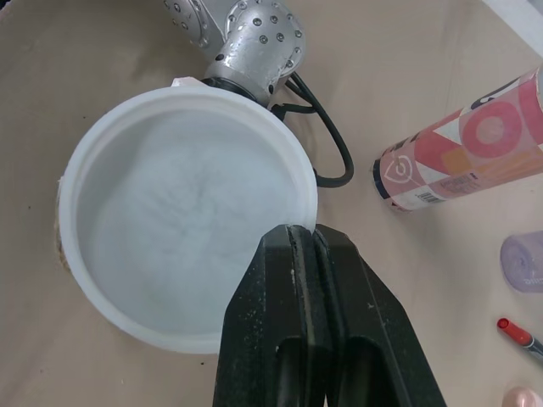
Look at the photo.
[request] At what distance from the camera does the lid at (182, 213) appear?
[reply] 114 mm.
[request] At what distance from the camera does the surface at (522, 63) appear?
[reply] 499 mm.
[request] At what distance from the camera does the surface at (27, 153) appear?
[reply] 201 mm.
[request] At what distance from the camera does the surface at (355, 87) appear?
[reply] 329 mm.
[request] At what distance from the camera does the surface at (467, 158) appear?
[reply] 234 mm.
